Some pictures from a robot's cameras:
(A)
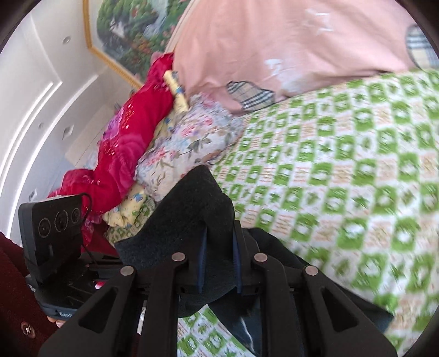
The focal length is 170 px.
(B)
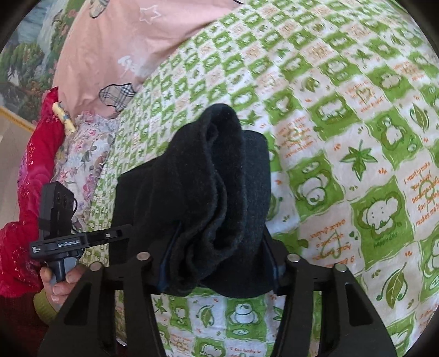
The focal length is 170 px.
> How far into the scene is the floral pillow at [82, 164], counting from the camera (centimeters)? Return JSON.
{"estimate_cm": 48.9}
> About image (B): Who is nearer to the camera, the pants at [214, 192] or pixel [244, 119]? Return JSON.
{"estimate": "pants at [214, 192]"}
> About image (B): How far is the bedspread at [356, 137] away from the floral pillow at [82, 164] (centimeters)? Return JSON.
{"estimate_cm": 73.3}
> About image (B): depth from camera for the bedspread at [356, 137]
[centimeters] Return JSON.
{"estimate_cm": 9.5}
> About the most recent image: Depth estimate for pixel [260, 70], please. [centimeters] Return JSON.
{"estimate_cm": 20.2}
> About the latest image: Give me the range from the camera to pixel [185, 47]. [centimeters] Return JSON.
{"estimate_cm": 31.7}
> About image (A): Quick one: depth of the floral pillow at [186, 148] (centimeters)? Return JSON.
{"estimate_cm": 58.7}
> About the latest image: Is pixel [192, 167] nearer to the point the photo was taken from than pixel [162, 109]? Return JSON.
{"estimate": true}
